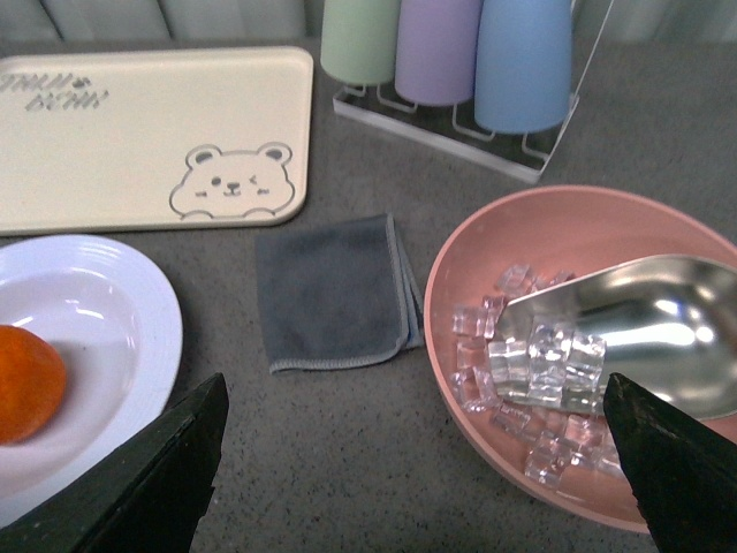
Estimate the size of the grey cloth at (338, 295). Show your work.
True size: about 12.3 cm
Edges: (259, 308), (416, 284)
Size in pixels = sqrt((416 - 259)^2 + (308 - 284)^2) = 159 px
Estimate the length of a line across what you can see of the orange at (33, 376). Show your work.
True size: about 6.4 cm
Edges: (33, 334), (33, 433)
Size in pixels = 433 - 334 = 99 px
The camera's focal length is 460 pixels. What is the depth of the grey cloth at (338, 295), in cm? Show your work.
Distance from the camera = focal length * true size / size in pixels = 460 * 12.3 / 159 = 35.6 cm
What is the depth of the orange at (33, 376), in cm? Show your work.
Distance from the camera = focal length * true size / size in pixels = 460 * 6.4 / 99 = 29.7 cm
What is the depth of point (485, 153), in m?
0.437
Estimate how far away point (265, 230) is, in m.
0.403
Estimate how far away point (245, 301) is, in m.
0.365
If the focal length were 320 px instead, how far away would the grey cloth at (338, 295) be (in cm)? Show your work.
Distance from the camera = focal length * true size / size in pixels = 320 * 12.3 / 159 = 24.8 cm
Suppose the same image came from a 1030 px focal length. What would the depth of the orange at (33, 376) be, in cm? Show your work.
Distance from the camera = focal length * true size / size in pixels = 1030 * 6.4 / 99 = 66.6 cm
